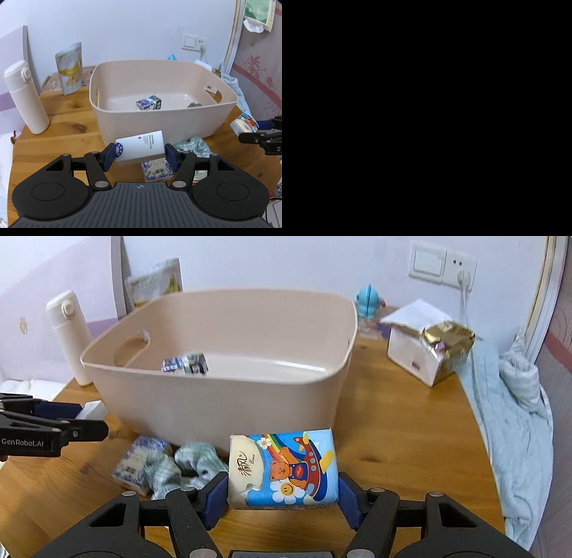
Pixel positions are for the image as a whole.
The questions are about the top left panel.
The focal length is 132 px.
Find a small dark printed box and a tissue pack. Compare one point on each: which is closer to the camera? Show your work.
Small dark printed box: pixel (149, 103), depth: about 25.9 cm
Tissue pack: pixel (243, 123), depth: about 17.8 cm
Compare the depths: 17.8 < 25.9
Answer: tissue pack
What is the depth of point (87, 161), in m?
0.083
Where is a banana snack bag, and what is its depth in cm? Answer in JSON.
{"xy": [69, 72], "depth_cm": 35.5}
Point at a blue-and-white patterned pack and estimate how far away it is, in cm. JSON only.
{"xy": [156, 170], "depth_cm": 20.5}
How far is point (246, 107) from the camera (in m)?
0.549
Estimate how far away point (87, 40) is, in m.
0.487
